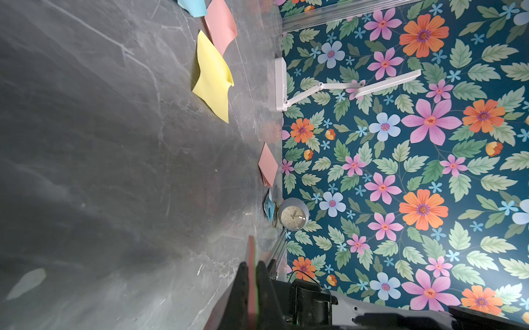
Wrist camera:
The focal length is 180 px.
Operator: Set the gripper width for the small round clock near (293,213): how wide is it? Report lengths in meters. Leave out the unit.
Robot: 0.085
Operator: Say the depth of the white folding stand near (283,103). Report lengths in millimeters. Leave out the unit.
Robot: 570
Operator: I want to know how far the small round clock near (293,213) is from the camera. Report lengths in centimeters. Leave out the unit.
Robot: 52.7
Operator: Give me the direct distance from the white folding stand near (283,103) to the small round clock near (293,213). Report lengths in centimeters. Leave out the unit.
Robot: 31.2
